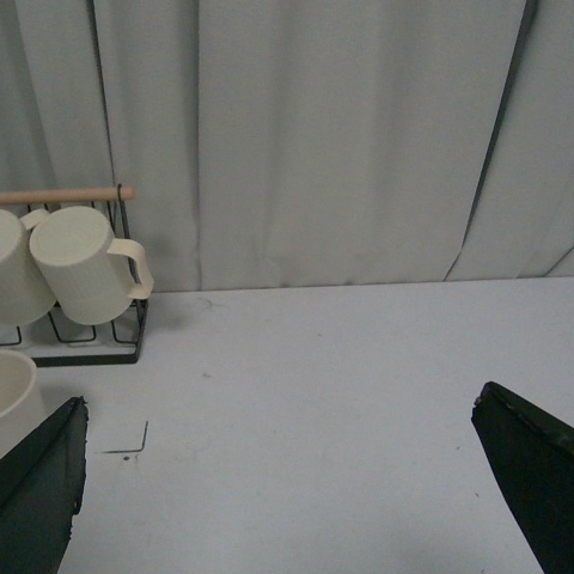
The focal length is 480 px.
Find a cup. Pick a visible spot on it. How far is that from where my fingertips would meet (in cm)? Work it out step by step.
Where the fingertips would meet: at (260, 399), depth: about 10.0 cm
Cup: at (80, 257), depth: about 41.7 cm
Ahead = object depth - fingertip depth = 41.7 - 10.0 = 31.7 cm
Right of the fingertips: about -13.3 cm
Down from the fingertips: about -5.3 cm
Distance = sqrt(ahead^2 + right^2 + down^2) = sqrt(31.7^2 + (-13.3)^2 + (-5.3)^2) = 34.8 cm
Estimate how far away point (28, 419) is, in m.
0.355
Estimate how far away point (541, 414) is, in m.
0.085
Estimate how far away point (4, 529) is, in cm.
6.8
